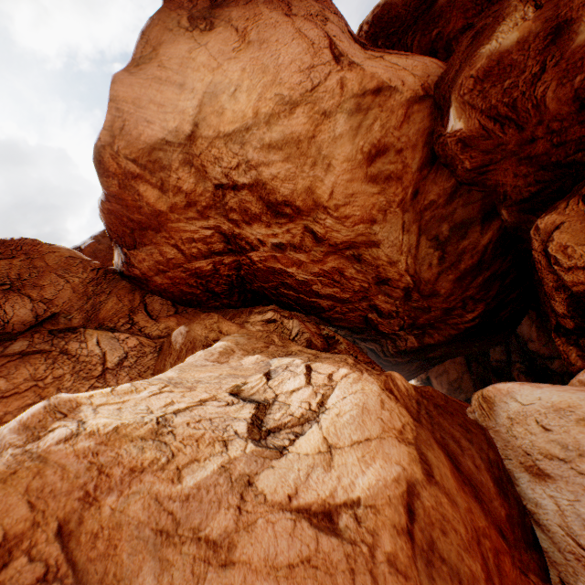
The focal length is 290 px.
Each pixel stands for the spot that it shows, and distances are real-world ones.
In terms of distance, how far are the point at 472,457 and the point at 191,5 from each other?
2071cm

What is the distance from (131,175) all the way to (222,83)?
18.6 ft

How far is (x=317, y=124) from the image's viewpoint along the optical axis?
12.1 meters

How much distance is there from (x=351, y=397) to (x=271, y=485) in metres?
2.36

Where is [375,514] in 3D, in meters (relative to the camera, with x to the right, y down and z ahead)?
(1.24, 3.31, 4.37)

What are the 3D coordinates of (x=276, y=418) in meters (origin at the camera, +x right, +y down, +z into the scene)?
(-0.33, 2.60, 6.05)

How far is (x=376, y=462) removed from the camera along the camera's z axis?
502 centimetres

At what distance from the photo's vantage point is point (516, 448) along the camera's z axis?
19.3 ft

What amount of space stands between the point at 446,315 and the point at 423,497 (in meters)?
12.9

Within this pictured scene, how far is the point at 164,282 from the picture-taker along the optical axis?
61.6 feet

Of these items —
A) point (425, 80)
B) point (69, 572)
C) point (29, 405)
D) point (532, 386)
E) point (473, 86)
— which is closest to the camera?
point (69, 572)

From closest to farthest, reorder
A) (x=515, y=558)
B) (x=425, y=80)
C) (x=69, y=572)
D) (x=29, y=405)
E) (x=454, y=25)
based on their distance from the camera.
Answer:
(x=69, y=572)
(x=515, y=558)
(x=29, y=405)
(x=425, y=80)
(x=454, y=25)

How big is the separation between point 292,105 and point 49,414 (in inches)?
488

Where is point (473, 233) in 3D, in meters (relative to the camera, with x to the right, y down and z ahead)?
(8.23, -2.69, 13.33)

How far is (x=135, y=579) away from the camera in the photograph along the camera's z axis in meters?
3.57

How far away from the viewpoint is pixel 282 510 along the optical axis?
4.27 meters

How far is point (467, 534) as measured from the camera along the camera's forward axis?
4.50 meters

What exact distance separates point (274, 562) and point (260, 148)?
12.5 m

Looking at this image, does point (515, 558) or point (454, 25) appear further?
point (454, 25)

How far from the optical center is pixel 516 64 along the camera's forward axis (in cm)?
989

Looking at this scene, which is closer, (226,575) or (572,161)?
(226,575)

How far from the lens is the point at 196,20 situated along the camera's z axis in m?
13.4

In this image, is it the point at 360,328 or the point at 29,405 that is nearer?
the point at 29,405
